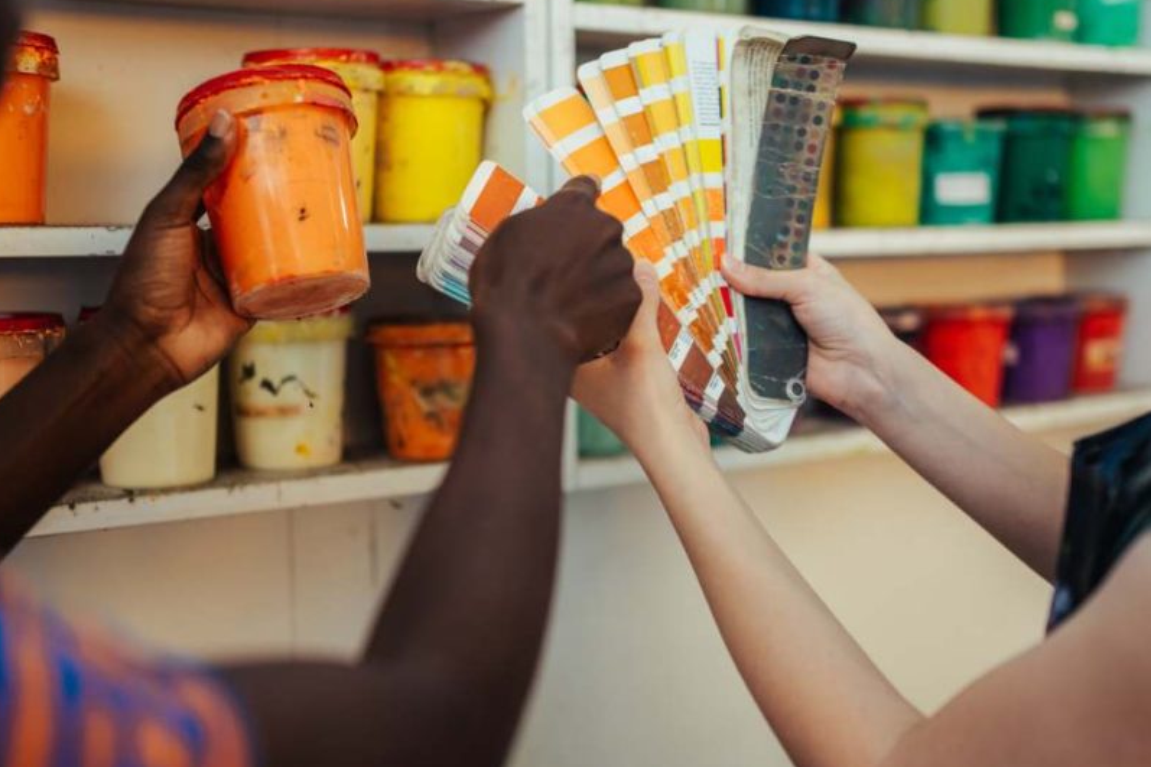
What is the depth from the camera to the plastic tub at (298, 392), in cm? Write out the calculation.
Opposite edges: (290, 322), (290, 473)
Physical size parallel to the image plane: about 17.7 cm
Size in the image = 473 - 322 = 151 px
Focal length: about 1320 px
Depth = focal length * physical size / size in the image = 1320 * 17.7 / 151 = 154.7 cm
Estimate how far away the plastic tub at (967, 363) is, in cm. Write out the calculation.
Opposite edges: (989, 305), (990, 407)
Physical size parallel to the image plane: about 16.1 cm
Size in the image = sqrt((990 - 989)^2 + (407 - 305)^2) = 102 px
Depth = focal length * physical size / size in the image = 1320 * 16.1 / 102 = 208.4 cm
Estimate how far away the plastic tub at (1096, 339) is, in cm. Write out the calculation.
Opposite edges: (1105, 295), (1094, 394)
Physical size parallel to the image plane: about 16.9 cm
Size in the image = sqrt((1105 - 1094)^2 + (394 - 295)^2) = 100 px
Depth = focal length * physical size / size in the image = 1320 * 16.9 / 100 = 223.1 cm
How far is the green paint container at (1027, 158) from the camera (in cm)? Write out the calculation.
Opposite edges: (1025, 108), (1025, 223)
Physical size parallel to the image plane: about 18.5 cm
Size in the image = 223 - 108 = 115 px
Depth = focal length * physical size / size in the image = 1320 * 18.5 / 115 = 212.3 cm
